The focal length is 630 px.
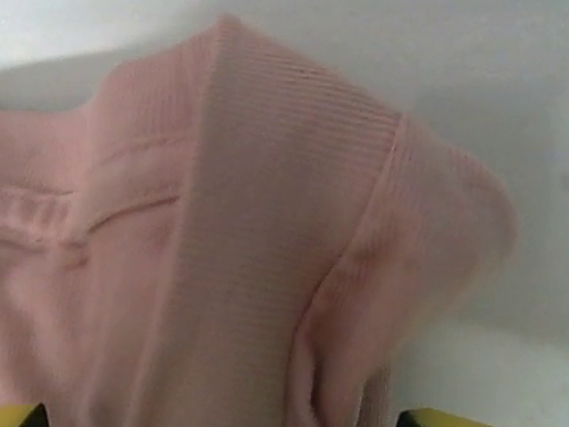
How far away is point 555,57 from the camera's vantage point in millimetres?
108

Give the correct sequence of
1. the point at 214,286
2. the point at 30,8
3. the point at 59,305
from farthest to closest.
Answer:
1. the point at 30,8
2. the point at 59,305
3. the point at 214,286

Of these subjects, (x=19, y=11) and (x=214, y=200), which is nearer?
(x=214, y=200)

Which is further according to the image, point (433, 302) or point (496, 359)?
point (496, 359)

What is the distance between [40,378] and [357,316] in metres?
0.056

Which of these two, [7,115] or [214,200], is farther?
[7,115]

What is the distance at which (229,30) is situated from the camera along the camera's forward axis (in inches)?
3.57

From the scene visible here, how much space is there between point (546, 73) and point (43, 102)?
0.324 ft

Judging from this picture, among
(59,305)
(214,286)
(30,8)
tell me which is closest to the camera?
(214,286)

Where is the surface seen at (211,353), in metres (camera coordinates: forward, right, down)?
(0.085, -0.010, 0.019)

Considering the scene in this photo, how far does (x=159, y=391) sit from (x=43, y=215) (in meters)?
0.047

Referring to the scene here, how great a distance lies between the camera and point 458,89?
0.112 metres

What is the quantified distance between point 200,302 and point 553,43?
0.238 ft

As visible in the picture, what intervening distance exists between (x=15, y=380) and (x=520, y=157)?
3.75 inches

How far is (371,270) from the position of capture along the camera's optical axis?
89 millimetres

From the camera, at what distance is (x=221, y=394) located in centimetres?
8.5

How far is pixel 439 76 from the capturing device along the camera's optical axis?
0.369 feet

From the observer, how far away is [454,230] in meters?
0.088

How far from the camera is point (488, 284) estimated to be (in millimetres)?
114

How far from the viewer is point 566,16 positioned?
0.107m

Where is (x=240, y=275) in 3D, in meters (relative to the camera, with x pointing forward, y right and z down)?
(0.086, -0.006, 0.009)

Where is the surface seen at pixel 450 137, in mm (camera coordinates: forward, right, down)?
(113, 29, -13)
